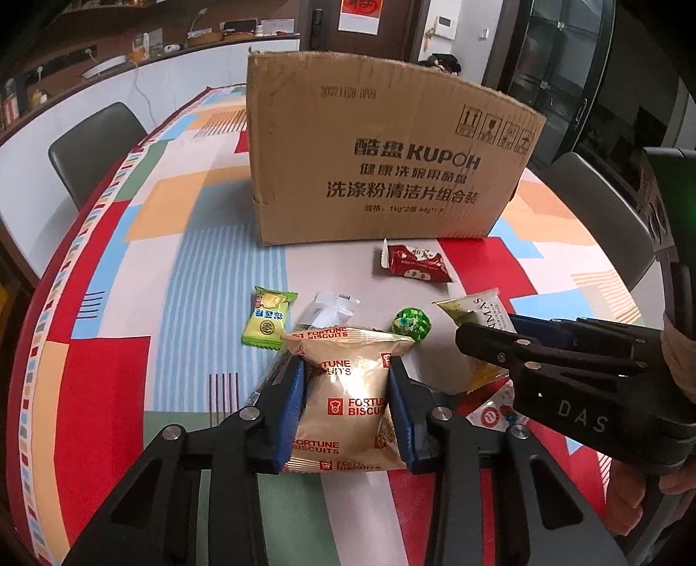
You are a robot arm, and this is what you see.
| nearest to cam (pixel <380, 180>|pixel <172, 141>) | pixel <380, 180> |
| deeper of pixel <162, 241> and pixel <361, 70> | pixel <162, 241> |
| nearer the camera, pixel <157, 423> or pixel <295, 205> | pixel <157, 423> |
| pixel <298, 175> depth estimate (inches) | 6.3 |
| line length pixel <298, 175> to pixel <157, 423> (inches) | 7.1 |
